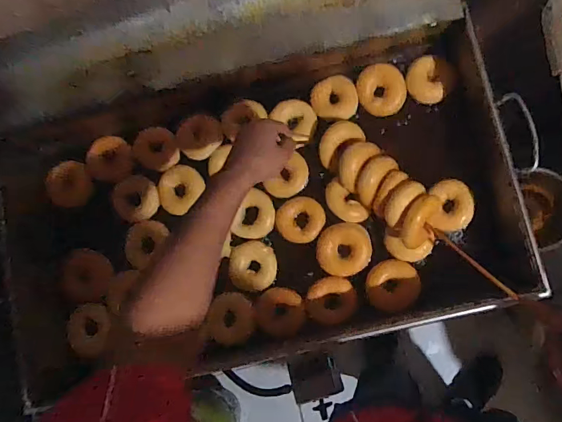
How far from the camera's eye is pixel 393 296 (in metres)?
0.71

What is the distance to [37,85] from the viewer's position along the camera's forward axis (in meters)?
0.83

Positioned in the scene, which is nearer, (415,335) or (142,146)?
(142,146)

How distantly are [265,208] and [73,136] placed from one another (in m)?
0.42

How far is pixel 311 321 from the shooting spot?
0.73m

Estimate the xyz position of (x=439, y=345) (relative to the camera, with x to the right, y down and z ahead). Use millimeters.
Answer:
(535, 451, 1359)

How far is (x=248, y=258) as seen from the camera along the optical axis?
778mm

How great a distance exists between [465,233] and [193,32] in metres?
0.57

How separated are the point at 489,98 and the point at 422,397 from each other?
3.538 feet

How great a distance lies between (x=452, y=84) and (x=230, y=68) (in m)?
0.39

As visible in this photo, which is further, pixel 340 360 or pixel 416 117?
pixel 340 360

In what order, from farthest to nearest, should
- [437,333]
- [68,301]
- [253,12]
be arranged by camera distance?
1. [437,333]
2. [68,301]
3. [253,12]

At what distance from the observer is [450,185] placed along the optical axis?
2.329 ft

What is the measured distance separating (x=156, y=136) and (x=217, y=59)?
186mm

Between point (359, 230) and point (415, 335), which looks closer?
point (359, 230)

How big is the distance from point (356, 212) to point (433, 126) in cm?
21.3

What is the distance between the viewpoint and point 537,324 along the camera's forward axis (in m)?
1.22

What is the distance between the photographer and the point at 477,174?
666mm

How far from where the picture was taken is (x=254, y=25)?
2.362 ft

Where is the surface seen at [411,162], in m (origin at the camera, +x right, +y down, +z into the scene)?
(0.252, -0.092, 0.787)

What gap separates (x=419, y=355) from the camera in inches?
54.05

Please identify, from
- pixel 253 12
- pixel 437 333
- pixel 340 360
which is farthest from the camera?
pixel 437 333

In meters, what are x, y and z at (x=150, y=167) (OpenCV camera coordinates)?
(-0.240, -0.081, 0.850)
